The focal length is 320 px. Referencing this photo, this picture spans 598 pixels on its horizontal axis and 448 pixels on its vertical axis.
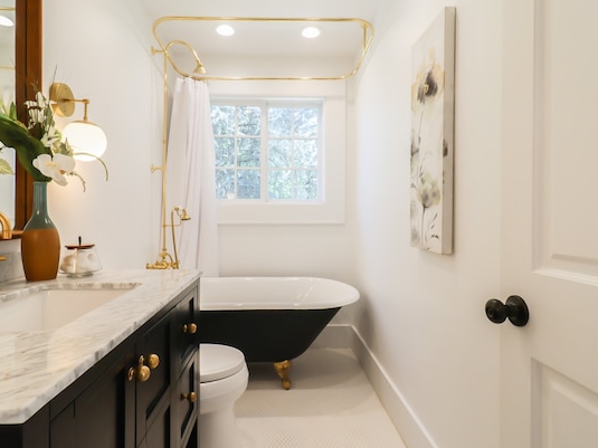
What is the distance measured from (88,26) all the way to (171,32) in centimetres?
108

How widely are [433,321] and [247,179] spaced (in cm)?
208

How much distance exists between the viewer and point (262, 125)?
301cm

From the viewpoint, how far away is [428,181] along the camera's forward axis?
1.40 metres

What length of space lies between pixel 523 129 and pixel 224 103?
268cm

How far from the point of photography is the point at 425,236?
1.43 metres

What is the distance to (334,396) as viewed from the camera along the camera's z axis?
82.5 inches

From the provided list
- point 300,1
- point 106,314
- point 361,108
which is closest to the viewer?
point 106,314

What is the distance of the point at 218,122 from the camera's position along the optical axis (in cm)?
300

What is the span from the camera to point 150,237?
2313 millimetres

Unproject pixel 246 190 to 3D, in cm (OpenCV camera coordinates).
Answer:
(-50, -31, 301)

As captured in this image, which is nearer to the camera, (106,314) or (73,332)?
(73,332)

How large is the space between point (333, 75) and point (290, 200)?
117 centimetres

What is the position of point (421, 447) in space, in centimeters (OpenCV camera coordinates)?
(55, 101, 148)

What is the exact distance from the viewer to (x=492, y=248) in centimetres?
106

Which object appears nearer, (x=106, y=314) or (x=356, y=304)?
(x=106, y=314)

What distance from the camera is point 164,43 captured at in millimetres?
2558

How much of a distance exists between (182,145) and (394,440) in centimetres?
247

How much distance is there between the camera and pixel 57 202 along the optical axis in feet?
4.31

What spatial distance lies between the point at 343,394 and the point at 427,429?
73 cm

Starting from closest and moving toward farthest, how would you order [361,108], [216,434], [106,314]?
[106,314]
[216,434]
[361,108]

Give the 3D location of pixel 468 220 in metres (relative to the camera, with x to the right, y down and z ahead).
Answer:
(0.60, -0.01, 1.19)

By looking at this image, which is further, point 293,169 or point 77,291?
point 293,169
